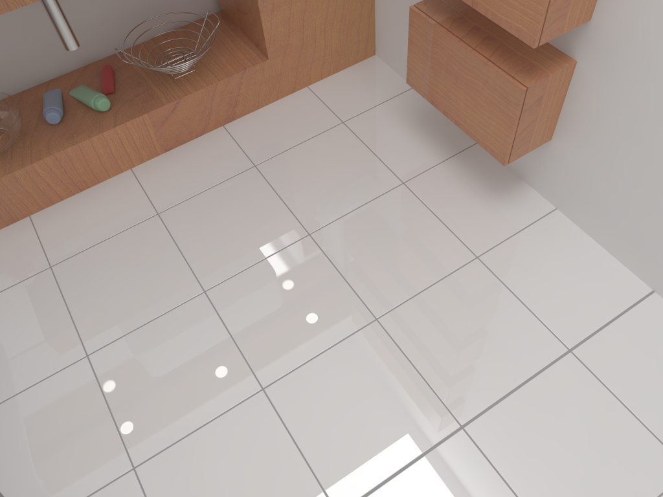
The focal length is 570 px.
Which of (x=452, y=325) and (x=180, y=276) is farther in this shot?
(x=180, y=276)

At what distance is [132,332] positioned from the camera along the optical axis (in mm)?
1495

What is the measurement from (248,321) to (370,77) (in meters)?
1.02

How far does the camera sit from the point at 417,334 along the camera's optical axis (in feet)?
4.71

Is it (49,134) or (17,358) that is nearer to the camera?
(17,358)

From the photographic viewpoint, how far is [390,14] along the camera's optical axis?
6.18ft

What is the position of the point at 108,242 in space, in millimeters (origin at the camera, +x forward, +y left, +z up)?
(1676, 651, 16)

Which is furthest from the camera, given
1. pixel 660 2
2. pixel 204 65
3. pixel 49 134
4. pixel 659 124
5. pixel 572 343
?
pixel 204 65

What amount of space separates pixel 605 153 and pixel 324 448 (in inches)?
37.7

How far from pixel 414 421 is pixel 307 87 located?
123 cm

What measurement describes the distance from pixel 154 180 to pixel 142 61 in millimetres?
374

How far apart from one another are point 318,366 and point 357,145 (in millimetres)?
764

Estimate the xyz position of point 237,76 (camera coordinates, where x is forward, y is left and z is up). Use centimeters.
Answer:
(183, 30, 55)

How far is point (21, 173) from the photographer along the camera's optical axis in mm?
1648

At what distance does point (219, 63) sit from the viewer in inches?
73.1

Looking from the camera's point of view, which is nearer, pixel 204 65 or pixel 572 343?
pixel 572 343

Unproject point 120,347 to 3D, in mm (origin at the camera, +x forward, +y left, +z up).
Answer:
(1474, 541, -253)

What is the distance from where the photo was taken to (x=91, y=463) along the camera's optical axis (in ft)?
4.28

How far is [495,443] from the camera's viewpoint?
127 cm

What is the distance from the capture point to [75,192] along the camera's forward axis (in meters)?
1.79

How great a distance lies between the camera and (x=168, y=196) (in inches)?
69.5

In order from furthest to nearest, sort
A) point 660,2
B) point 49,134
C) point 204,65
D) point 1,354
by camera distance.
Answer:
point 204,65, point 49,134, point 1,354, point 660,2
